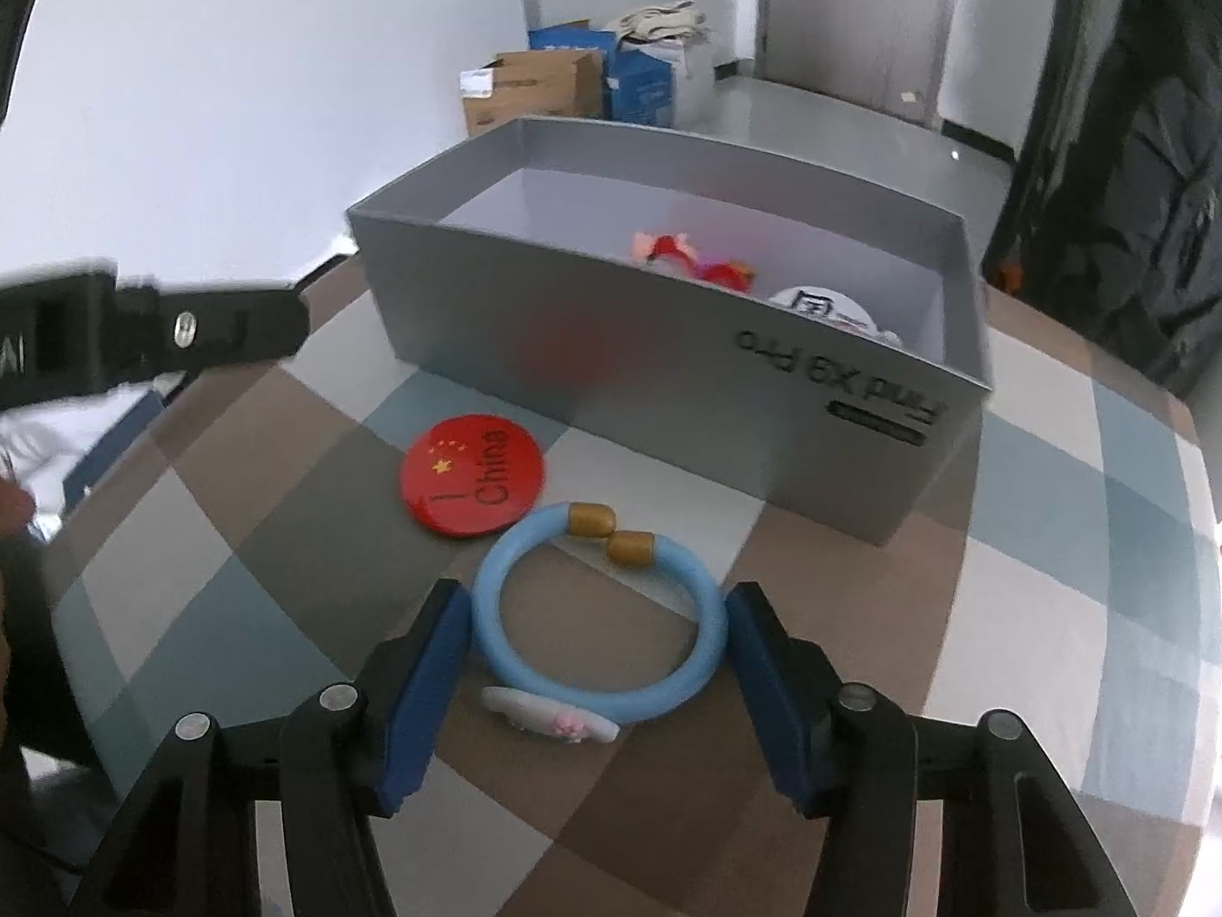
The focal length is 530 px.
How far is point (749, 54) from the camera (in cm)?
182.7
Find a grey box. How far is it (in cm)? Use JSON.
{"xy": [507, 283], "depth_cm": 13.0}
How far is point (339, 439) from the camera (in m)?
0.163
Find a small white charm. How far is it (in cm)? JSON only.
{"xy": [531, 712], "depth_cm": 9.7}
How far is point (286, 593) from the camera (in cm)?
12.9
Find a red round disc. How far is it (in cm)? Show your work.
Location: (473, 474)
Edge pixels: (401, 489), (543, 461)
Size in pixels = √((543 - 401)² + (489 - 461)²) = 145 px
True size ≈ 4.2 cm
Depth = focal length · true size / size in pixels = 530 · 4.2 / 145 = 15.4 cm
